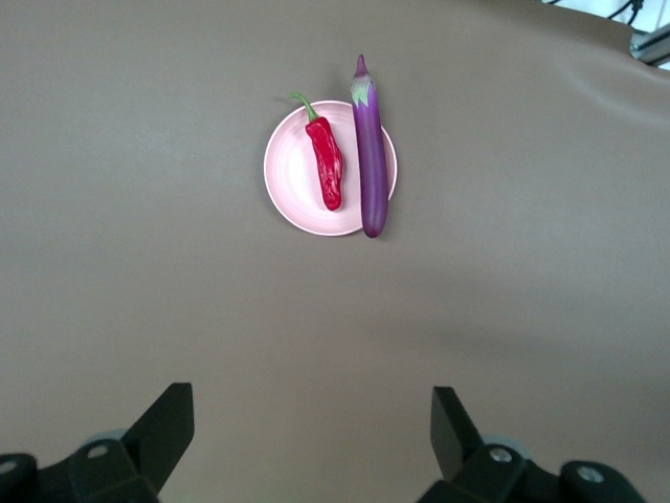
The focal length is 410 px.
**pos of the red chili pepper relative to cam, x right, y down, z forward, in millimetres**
(-13, -144, 588)

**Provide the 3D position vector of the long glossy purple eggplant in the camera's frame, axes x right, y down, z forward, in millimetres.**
(35, -221, 553)

